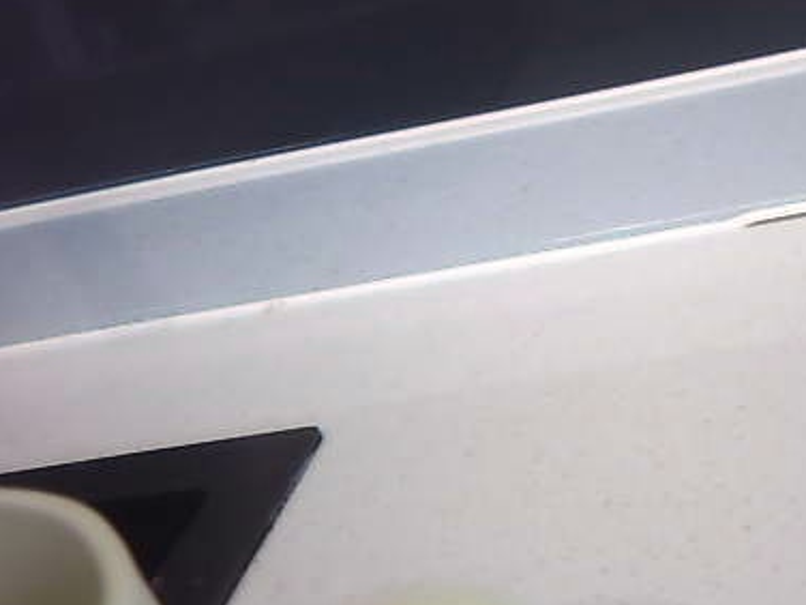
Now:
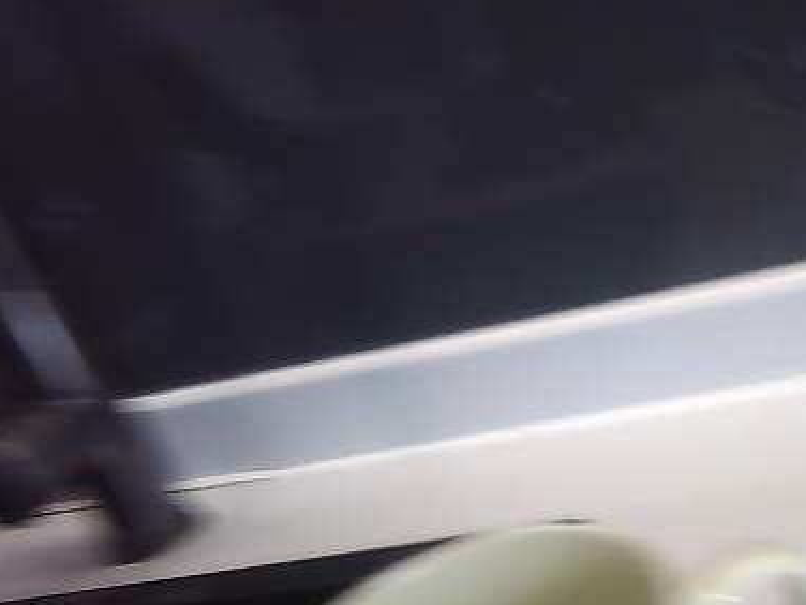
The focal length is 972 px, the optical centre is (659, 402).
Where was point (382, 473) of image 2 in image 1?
[78, 363]
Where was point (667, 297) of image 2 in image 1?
[450, 122]
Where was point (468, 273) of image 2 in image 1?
[174, 87]
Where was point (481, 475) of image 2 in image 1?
[201, 366]
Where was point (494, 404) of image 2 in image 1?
[223, 270]
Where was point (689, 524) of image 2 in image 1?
[455, 437]
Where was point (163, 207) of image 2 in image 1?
out of view
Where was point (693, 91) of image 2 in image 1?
out of view
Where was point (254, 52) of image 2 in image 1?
out of view
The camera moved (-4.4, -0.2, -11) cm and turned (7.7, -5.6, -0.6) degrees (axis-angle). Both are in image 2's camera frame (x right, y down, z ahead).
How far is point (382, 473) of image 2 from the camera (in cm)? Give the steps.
Match in image 1: (78, 363)
Lens distortion: small
Without the rotation = (78, 363) rotated by (-7.7, 5.6, 0.6) degrees = (198, 487)
Parallax in x = 198 - 382 = -184 px
Pixels from centre = 198 - 659 = -461 px
Depth = (focal length * move right - pixels from centre * move ahead) / parallax = (972 * (-4.4) - (-461) * (-11)) / (-184) = (-4276.8 - 5071) / (-184) = -9347.8 / (-184) = 50.8 cm
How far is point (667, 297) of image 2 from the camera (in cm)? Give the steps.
Match in image 1: (450, 122)
Lens distortion: small
Without the rotation = (450, 122) rotated by (-7.7, 5.6, 0.6) degrees = (554, 261)
Parallax in x = 554 - 667 = -113 px
Pixels from centre = 554 - 659 = -105 px
Depth = (focal length * move right - pixels from centre * move ahead) / parallax = (972 * (-4.4) - (-105) * (-11)) / (-113) = (-4276.8 - 1155) / (-113) = -5431.8 / (-113) = 48.1 cm
